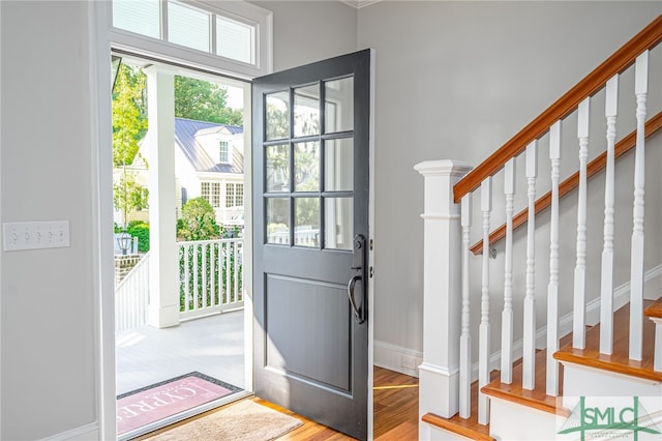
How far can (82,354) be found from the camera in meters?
2.27

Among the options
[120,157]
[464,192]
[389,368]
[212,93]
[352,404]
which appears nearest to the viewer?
[464,192]

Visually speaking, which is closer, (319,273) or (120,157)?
(319,273)

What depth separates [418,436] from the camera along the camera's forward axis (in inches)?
86.9

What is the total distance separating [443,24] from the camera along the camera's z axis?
10.8 feet

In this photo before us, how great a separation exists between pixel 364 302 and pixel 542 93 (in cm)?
167

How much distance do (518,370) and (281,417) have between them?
4.60ft

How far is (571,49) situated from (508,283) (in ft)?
5.52

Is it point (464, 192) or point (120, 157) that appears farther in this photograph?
point (120, 157)

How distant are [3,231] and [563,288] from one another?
2868 mm

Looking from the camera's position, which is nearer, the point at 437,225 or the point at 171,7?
the point at 437,225

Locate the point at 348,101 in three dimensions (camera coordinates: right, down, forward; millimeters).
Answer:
(91, -632, 2541)

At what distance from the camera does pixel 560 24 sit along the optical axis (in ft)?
9.15

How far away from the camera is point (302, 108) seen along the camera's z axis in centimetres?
276

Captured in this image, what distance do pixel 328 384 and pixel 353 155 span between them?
129cm

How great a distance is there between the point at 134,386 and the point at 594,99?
11.5 ft

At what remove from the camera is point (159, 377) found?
359cm

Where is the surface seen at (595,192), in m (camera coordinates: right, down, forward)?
(1.46, -0.16, 2.63)

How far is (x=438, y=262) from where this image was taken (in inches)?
81.8

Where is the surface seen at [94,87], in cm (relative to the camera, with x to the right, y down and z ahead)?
(-112, -63, 226)

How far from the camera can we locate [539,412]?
70.1 inches

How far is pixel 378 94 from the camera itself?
12.0ft

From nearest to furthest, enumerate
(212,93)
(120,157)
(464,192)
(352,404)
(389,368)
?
(464,192) < (352,404) < (389,368) < (120,157) < (212,93)
